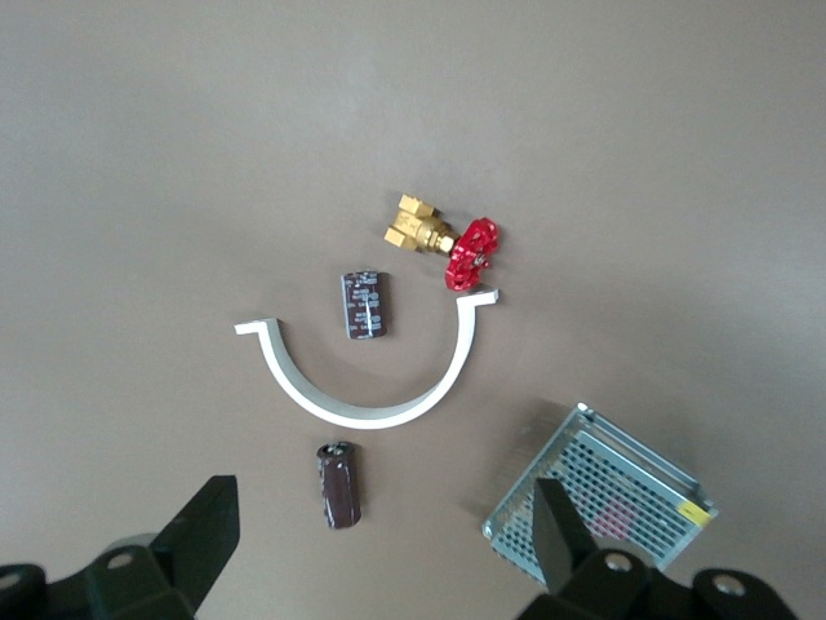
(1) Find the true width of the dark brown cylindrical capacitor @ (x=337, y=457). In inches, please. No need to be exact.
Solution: 1in
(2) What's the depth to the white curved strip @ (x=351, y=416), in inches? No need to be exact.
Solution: 15in
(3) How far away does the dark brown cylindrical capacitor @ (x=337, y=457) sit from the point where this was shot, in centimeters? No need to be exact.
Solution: 39cm
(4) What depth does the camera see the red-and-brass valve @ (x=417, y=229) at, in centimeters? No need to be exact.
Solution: 34cm
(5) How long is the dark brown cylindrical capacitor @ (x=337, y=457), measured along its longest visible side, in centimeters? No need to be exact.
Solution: 7cm
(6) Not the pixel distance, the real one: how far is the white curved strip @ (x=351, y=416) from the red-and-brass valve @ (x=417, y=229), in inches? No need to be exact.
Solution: 6in
